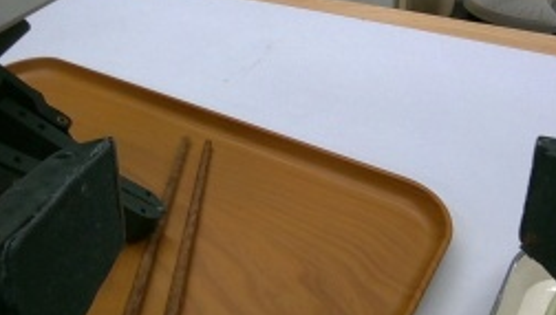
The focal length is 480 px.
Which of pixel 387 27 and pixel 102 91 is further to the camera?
pixel 387 27

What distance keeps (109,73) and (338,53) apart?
0.198 meters

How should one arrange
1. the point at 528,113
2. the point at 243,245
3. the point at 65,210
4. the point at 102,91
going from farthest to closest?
the point at 102,91, the point at 528,113, the point at 243,245, the point at 65,210

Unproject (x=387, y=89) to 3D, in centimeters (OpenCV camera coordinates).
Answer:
(8.2, -5.2, 35.9)

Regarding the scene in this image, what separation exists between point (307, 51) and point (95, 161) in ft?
1.161

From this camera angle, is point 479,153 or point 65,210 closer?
point 65,210

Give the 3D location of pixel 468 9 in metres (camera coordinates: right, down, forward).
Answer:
(0.746, -0.579, 1.833)

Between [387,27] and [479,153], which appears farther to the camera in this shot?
[387,27]

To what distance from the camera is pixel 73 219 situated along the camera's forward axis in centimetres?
7.6

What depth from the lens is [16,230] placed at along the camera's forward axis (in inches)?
2.47

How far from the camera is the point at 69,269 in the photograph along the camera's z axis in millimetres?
75

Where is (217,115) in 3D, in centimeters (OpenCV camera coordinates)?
(-4.0, -2.8, 31.9)

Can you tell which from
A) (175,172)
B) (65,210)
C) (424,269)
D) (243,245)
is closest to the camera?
(65,210)

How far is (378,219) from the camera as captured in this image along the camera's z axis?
0.249 m

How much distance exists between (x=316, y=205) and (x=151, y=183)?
9.8cm

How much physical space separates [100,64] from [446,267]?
336 mm

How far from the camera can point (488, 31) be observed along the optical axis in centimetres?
47.3

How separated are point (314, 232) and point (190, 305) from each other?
0.228 ft

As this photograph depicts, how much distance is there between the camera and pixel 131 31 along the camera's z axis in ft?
1.582

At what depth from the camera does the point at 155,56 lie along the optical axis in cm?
43.0

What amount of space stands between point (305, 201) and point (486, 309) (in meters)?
0.102

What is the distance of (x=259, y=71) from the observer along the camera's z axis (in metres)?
0.394

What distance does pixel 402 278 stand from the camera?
21.8 cm
